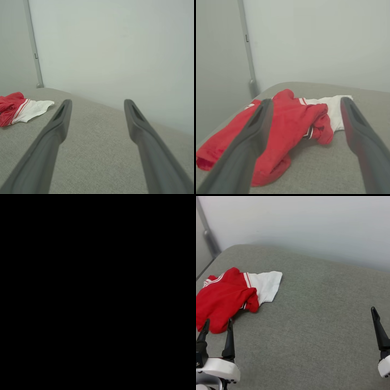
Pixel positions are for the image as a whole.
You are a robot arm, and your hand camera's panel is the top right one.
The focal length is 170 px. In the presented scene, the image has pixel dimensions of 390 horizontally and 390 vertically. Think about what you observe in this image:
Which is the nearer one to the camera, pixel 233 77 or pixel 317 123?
pixel 317 123

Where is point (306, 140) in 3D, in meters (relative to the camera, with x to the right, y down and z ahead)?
(0.025, 0.080, 0.314)

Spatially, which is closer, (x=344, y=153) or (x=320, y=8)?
(x=344, y=153)

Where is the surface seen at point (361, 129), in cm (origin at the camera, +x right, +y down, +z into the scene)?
(3.0, 1.5, 7.3)

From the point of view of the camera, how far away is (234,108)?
0.818m

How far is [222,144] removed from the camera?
28.9 centimetres

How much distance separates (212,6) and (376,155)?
2.438 ft

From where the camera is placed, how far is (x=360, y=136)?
71 mm

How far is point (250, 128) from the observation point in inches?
3.33

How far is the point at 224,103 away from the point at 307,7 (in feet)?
1.719

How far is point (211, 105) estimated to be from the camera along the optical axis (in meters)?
0.704

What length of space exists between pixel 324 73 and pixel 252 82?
38.6 centimetres

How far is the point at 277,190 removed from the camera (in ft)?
0.807

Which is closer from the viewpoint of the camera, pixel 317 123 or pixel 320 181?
pixel 320 181

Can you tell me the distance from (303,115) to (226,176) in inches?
9.05

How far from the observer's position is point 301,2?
0.650 metres

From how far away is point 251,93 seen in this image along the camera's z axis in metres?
0.922
